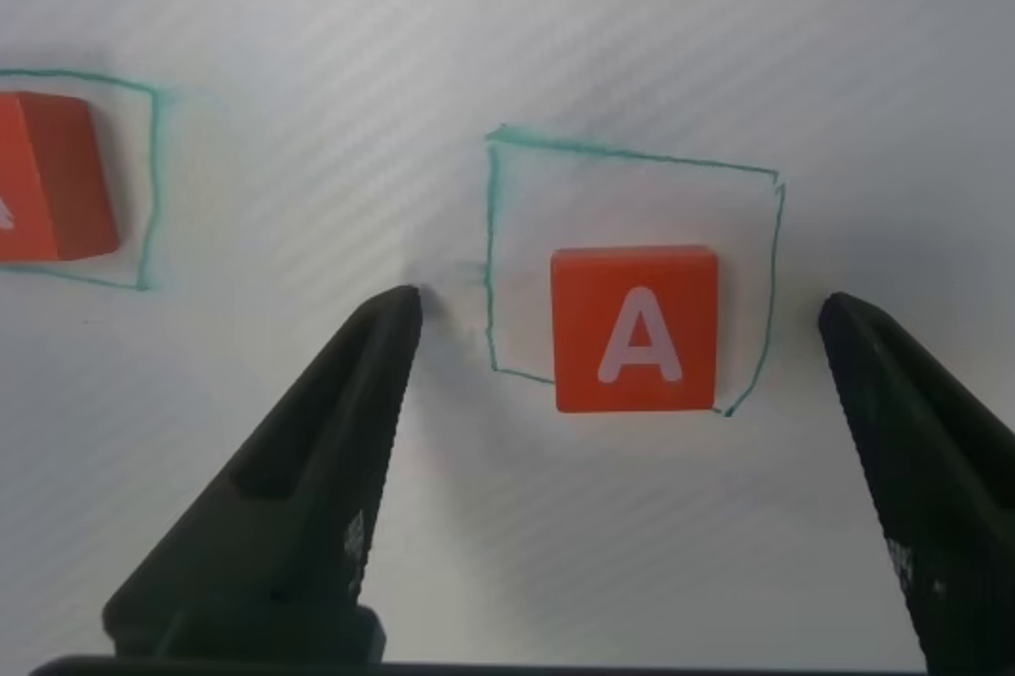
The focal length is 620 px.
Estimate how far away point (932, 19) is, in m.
0.11
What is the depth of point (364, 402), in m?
0.09
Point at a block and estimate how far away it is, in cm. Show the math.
Position in the image: (633, 294)
Edges: (633, 248), (637, 410)
Size in the image = √((637 − 633)² + (410 − 248)²) = 162 px
Actual size ≈ 3.0 cm
Distance = focal length × actual size / size in the image = 620 × 3.0 / 162 = 11.5 cm
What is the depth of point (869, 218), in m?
0.12
